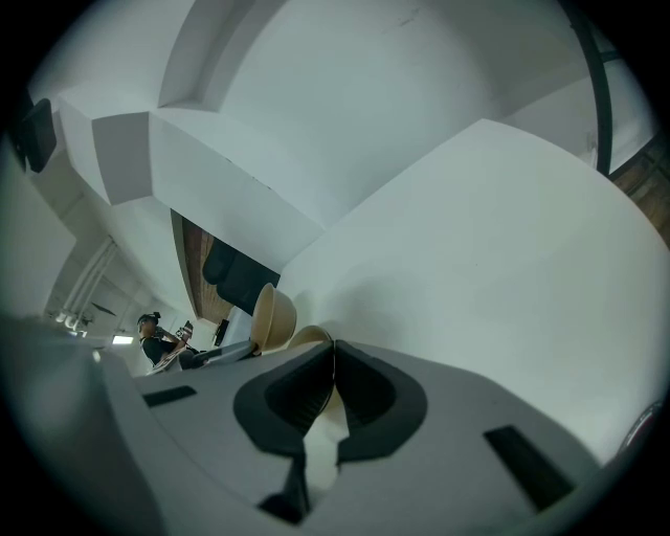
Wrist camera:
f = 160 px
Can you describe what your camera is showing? A fisheye view shows your black gripper jaws near beige bowls and a large white surface, with a person wearing a cap in the background of a white room.
what is distance of the point at column 274, row 317 to the camera
Answer in centimetres. A rough figure will do. 22 cm
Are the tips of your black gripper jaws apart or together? Together at the tips
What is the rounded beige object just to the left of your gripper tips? It is a bowl.
